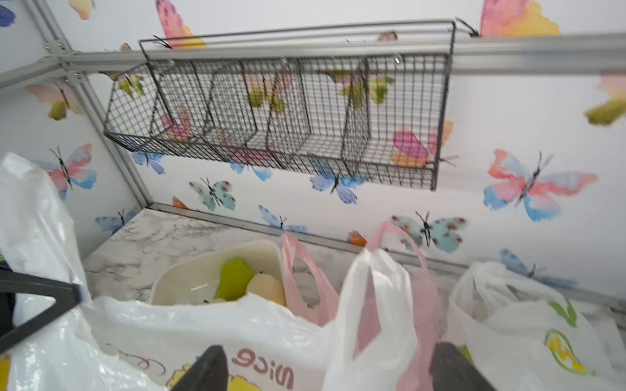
Give me the range from the camera to the spot at (280, 101). (in cm) A rough figure will do.

56cm

The spot at (388, 83) is it farther from camera than the white rectangular tray at (195, 280)?

Nope

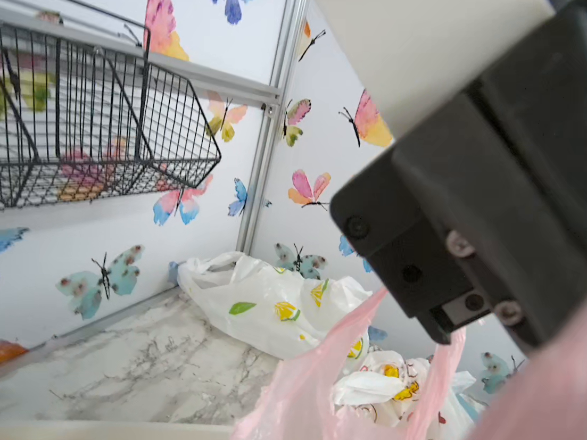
Give me the range from the camera to the spot at (179, 139). (in cm) A rough figure will do.

65cm

The spot at (164, 271) is it farther from camera than the spot at (102, 383)?

Yep

